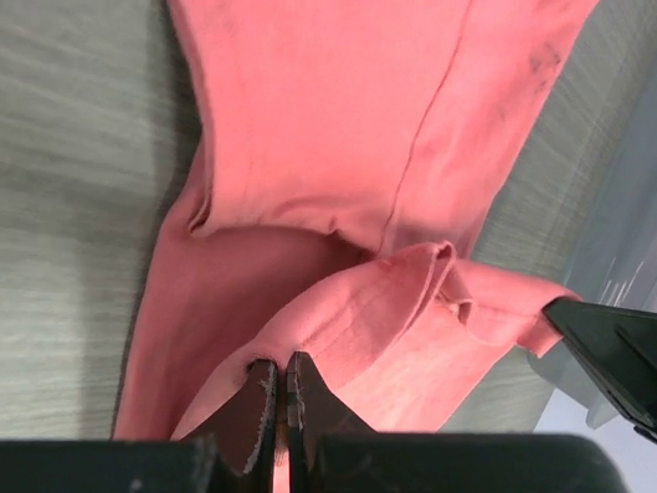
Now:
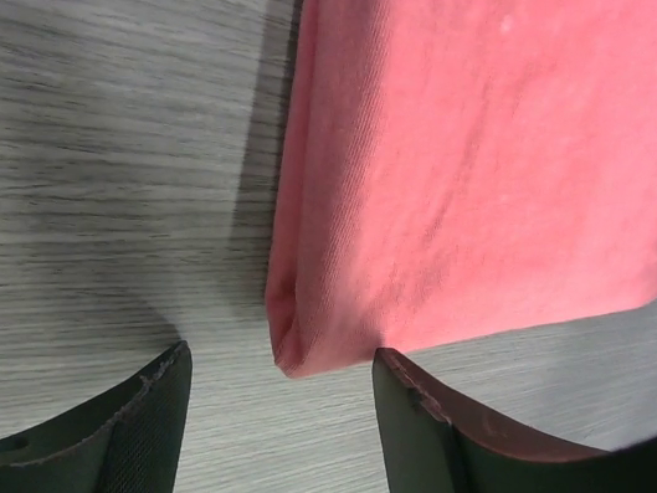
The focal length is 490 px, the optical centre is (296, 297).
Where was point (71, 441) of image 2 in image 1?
on the gripper
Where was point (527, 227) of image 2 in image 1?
hidden
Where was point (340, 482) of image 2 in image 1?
out of view
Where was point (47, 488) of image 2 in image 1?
on the gripper
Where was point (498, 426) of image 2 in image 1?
on the gripper
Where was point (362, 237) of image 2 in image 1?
hidden
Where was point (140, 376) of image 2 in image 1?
on the gripper
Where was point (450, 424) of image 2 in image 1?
on the gripper
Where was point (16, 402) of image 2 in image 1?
out of view
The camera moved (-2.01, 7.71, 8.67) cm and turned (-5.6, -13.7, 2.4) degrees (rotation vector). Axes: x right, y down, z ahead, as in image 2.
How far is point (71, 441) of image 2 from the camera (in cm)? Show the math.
In image 1: it moves with the camera, so can't triangulate
Depth ≈ 7.7 cm
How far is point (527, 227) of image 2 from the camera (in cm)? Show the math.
In image 1: hidden, so can't triangulate
Depth ≈ 18.7 cm
